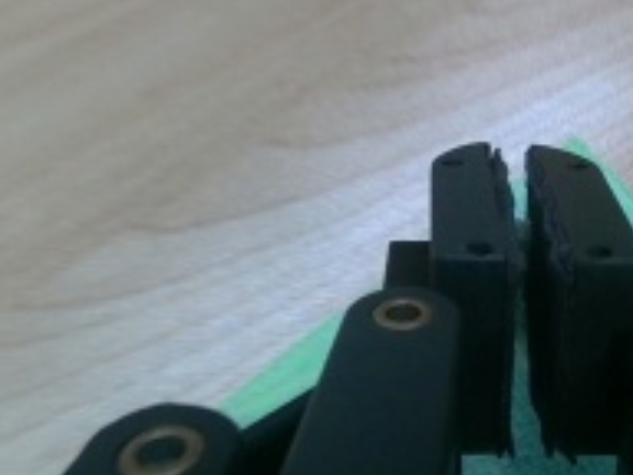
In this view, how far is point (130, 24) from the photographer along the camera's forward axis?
0.16 meters

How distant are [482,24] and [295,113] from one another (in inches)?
1.80

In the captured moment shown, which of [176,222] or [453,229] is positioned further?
[176,222]

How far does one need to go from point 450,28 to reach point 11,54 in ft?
0.29

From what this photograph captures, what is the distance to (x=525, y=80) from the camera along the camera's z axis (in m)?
0.15

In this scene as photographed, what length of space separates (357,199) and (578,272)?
0.225 ft

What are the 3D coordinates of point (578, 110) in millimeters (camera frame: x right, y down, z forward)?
(55, -27, 144)

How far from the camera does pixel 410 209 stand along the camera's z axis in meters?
0.14

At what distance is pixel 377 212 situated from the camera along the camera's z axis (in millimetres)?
140

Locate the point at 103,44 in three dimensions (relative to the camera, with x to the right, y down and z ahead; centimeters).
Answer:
(-4.2, -3.9, 15.6)

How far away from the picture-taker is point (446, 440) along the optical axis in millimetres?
60

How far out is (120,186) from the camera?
0.478 feet

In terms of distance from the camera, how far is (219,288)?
0.14 metres

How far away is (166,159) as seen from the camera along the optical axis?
0.482ft

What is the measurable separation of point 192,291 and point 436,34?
0.07 metres

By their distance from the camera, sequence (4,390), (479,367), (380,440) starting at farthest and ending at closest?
(4,390), (479,367), (380,440)

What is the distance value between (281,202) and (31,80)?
0.183 ft

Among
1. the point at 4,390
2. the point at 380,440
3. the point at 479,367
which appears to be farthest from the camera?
the point at 4,390

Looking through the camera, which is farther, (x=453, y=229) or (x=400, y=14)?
(x=400, y=14)

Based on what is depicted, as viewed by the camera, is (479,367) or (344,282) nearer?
(479,367)

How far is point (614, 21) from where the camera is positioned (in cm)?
15.0

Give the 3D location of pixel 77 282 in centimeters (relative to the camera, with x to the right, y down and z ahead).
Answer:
(-4.2, 0.8, 14.0)

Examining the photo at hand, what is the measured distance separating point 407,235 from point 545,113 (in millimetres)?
40
